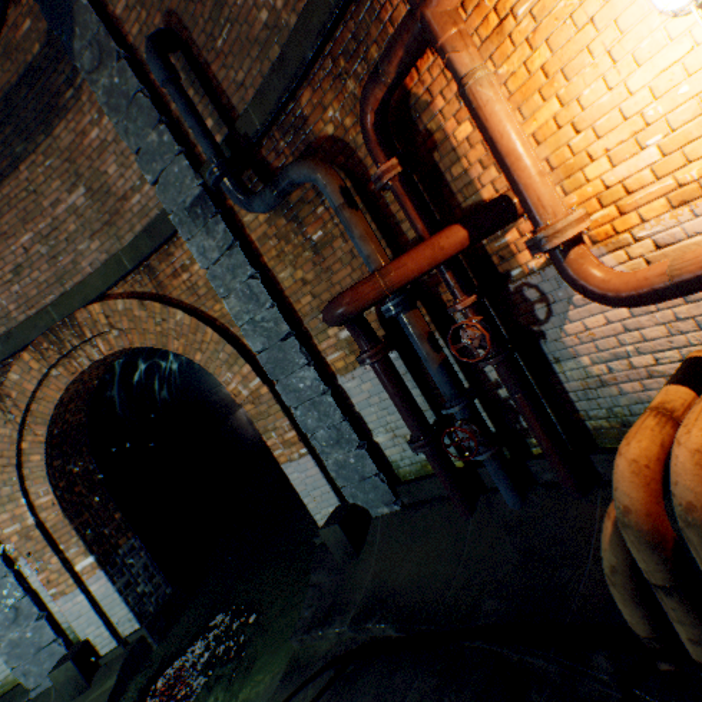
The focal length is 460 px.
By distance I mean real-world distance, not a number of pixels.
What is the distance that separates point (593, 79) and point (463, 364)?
2476mm

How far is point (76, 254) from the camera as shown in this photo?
6.40m

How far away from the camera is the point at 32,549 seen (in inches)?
267

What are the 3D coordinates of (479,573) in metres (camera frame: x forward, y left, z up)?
(3.98, -1.14, -1.95)

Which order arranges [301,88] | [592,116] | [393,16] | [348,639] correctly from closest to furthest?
1. [592,116]
2. [393,16]
3. [301,88]
4. [348,639]

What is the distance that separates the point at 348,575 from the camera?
17.2ft

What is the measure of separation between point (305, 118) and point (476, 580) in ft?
14.5

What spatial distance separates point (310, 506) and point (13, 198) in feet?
18.9

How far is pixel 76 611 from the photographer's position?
683cm

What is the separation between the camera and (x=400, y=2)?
3125mm

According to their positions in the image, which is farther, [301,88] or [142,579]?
[142,579]

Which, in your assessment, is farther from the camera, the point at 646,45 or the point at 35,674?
the point at 35,674

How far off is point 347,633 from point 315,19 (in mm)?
5464

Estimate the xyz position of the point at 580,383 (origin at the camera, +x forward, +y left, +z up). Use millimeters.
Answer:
(3495, -1815, -249)

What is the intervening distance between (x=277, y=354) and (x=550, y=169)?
3.56m

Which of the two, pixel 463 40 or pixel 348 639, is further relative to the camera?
pixel 348 639

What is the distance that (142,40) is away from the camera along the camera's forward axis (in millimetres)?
5083

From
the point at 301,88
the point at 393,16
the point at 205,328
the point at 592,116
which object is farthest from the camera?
the point at 205,328

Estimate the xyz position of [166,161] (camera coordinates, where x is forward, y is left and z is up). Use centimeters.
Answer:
(525, 204, 213)

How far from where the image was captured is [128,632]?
7039 mm

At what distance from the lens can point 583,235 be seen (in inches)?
115

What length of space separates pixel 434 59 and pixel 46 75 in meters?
5.29

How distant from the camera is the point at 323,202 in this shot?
4546 millimetres
